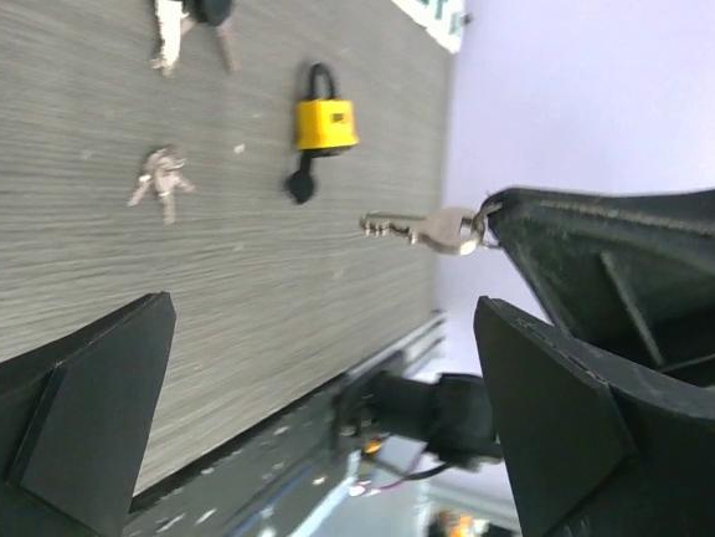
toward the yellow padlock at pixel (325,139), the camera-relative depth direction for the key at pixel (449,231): farther
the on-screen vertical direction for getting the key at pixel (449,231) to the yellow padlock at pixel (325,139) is up
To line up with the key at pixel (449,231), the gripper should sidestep right.
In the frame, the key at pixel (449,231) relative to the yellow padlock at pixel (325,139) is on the right.
